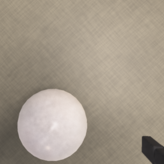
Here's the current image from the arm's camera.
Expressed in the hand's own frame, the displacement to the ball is 13 mm left, 6 mm up and 23 mm forward.
